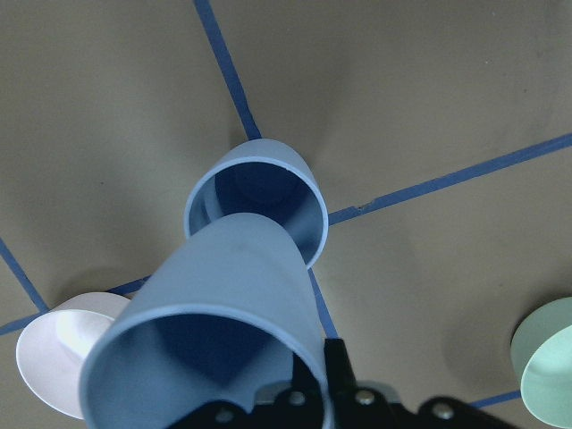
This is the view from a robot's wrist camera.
[request] Figure out whether the spot at pixel (394,148) or the held cup seen at (214,357) is nearer the camera.
[reply] The held cup seen at (214,357), by the look of it.
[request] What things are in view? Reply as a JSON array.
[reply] ["blue cup", "blue cup", "white or pale pink cup", "pale green cup", "black gripper", "floor with blue lines"]
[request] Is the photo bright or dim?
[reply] Fairly dim
[request] Distance of the spot at pixel (210,183) from the lens? [meters]
[reply] It's roughly 0.251 metres from the lens.
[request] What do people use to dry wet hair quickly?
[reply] A hair dryer
[request] So which is further, the spot at pixel (415,277) or the spot at pixel (462,96)?
[reply] The spot at pixel (415,277) is more distant.
[request] Say which is nearer to the lens: the spot at pixel (91,374) or the spot at pixel (213,337).
[reply] It's the spot at pixel (91,374).
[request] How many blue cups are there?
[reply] There are two blue cups.
